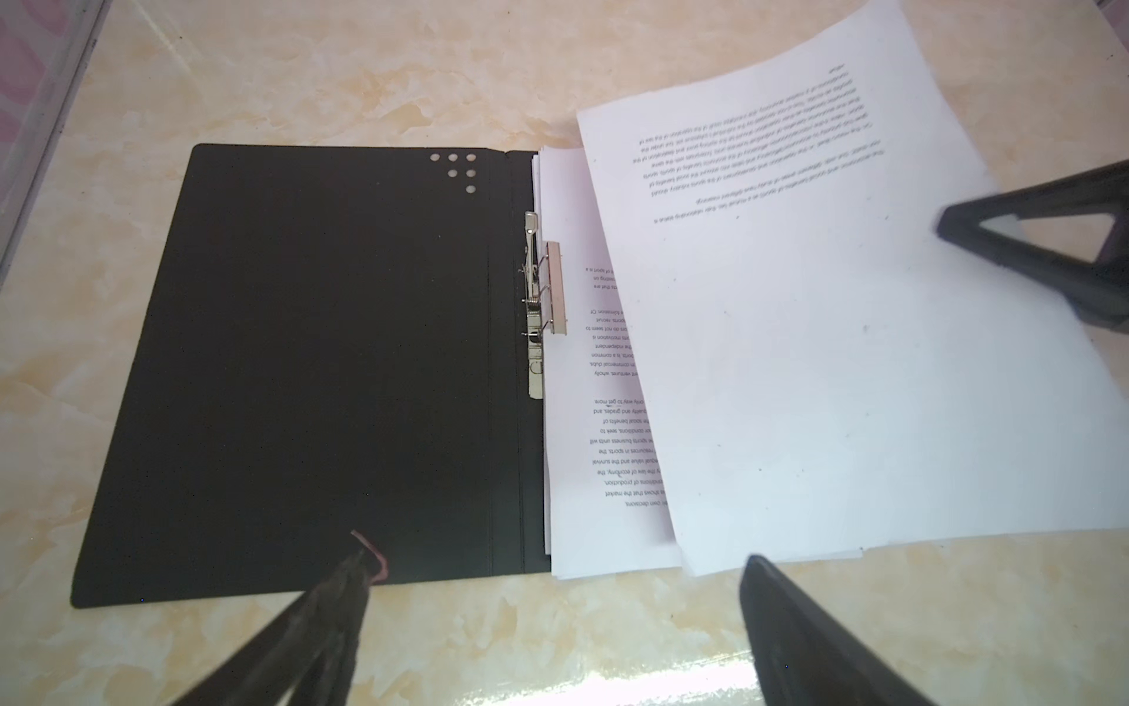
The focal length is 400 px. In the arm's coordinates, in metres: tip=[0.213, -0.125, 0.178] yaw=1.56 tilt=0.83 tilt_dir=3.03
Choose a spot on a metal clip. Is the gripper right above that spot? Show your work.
Metal clip: pixel (537, 306)
Going straight down, the gripper lands at: (519, 539)
Gap right in the image ≈ 0.010 m
Gap up in the image ≈ 0.151 m
Image right, in the arm's axes = (cos(yaw), sin(yaw)) = (cos(1.56), sin(1.56)) = (0.011, 1.000)
Image up, in the arm's axes = (-sin(yaw), cos(yaw)) = (-1.000, 0.011)
Move = gap right × image right + gap up × image up = 0.010 × (0.011, 1.000) + 0.151 × (-1.000, 0.011) = (-0.151, 0.012) m
New position = tip + move = (0.213, -0.125) + (-0.151, 0.012) = (0.062, -0.113) m
Length of the move = √((-0.151)² + 0.012²) = 0.151 m
Lined up (within 0.02 m)? 0.151 ≥ 0.02, so no
